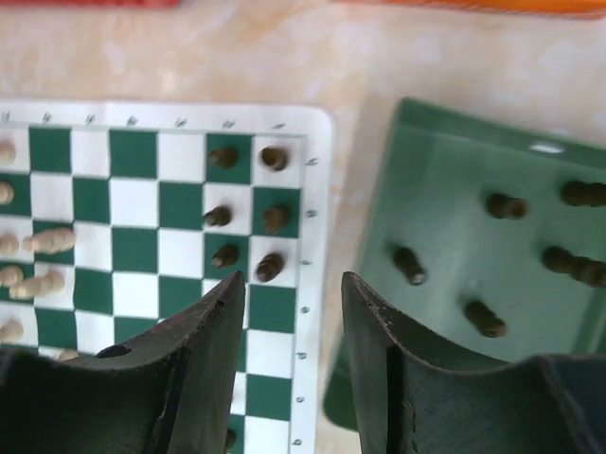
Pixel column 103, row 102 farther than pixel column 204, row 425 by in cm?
about 19.8cm
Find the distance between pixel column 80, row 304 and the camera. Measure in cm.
about 30.4cm
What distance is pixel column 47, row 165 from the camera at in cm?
about 29.2cm
